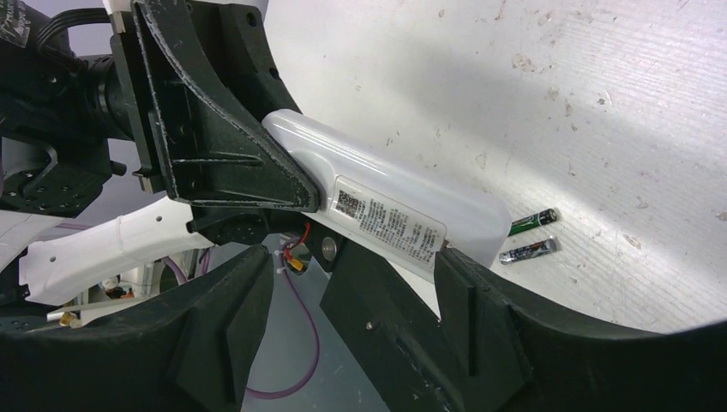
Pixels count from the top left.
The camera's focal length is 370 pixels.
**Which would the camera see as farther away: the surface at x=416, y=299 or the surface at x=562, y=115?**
the surface at x=416, y=299

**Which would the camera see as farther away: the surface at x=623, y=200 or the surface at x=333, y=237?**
the surface at x=333, y=237

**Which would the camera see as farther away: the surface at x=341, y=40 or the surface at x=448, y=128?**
the surface at x=341, y=40

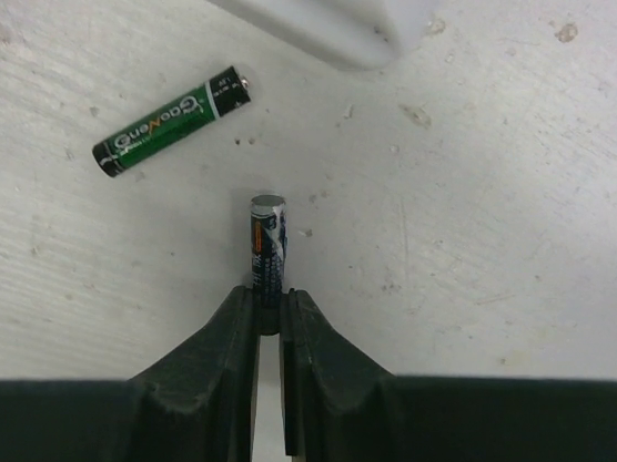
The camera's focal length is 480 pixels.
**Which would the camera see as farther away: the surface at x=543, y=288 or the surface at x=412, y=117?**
the surface at x=543, y=288

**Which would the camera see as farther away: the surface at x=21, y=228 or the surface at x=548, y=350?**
the surface at x=548, y=350

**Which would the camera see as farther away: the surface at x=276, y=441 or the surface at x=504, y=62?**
the surface at x=276, y=441

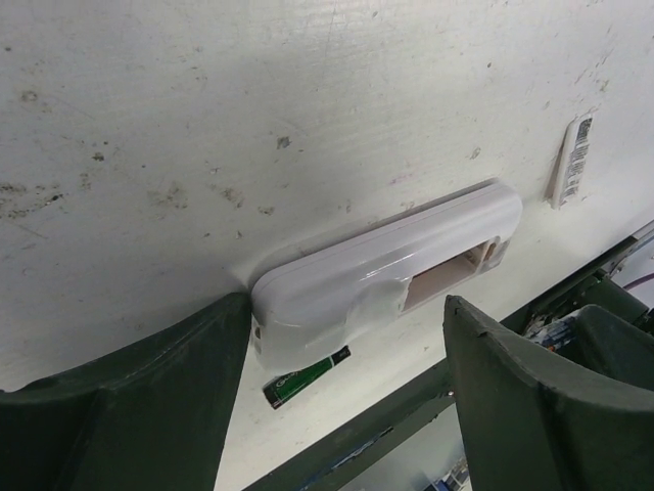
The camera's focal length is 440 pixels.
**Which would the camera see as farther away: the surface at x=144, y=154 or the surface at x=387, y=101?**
the surface at x=387, y=101

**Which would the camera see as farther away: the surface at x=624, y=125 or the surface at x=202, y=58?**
the surface at x=624, y=125

